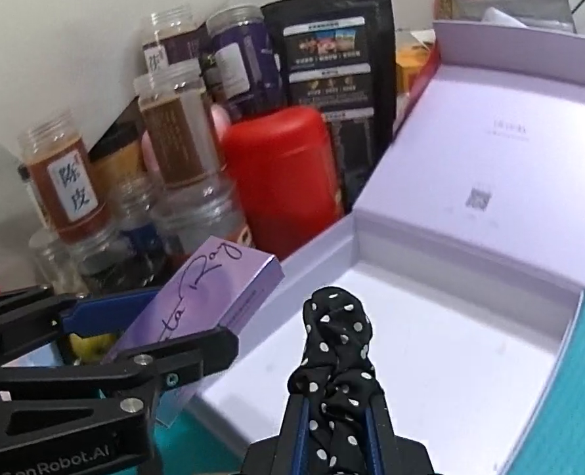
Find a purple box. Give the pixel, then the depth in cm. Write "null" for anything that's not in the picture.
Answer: column 207, row 298, 17.8 centimeters
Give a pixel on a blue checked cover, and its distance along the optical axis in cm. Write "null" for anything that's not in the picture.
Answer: null
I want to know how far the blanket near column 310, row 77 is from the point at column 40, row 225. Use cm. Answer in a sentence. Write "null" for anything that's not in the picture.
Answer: null
